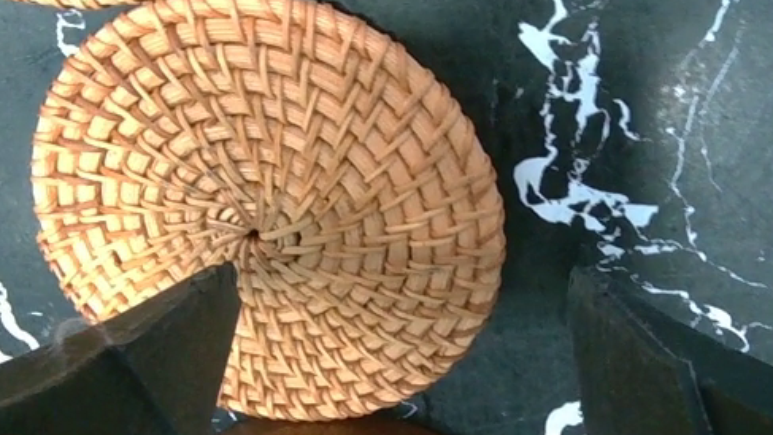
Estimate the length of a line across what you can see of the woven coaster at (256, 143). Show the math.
Physical size ≈ 10.3 cm
Edges: (65, 66), (475, 331)
Size in the image = √((475 − 65)² + (331 − 66)²) = 488 px
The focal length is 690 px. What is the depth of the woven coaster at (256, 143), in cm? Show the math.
Distance = focal length × physical size ÷ size in the image = 690 × 10.3 ÷ 488 = 14.6 cm
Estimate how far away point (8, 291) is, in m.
0.175
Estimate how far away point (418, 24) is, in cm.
13.4
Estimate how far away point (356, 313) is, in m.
0.157
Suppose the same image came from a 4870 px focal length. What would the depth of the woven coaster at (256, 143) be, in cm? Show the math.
Distance = focal length × physical size ÷ size in the image = 4870 × 10.3 ÷ 488 = 102.8 cm
